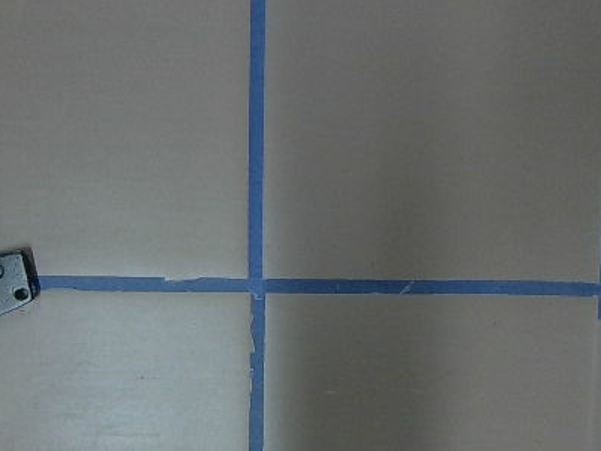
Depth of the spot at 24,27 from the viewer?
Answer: 0.458 m
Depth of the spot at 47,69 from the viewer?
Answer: 0.461 m
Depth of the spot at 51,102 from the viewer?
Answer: 0.463 m
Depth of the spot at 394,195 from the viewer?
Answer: 0.475 m
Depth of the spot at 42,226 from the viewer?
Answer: 0.469 m
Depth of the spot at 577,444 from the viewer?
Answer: 0.496 m
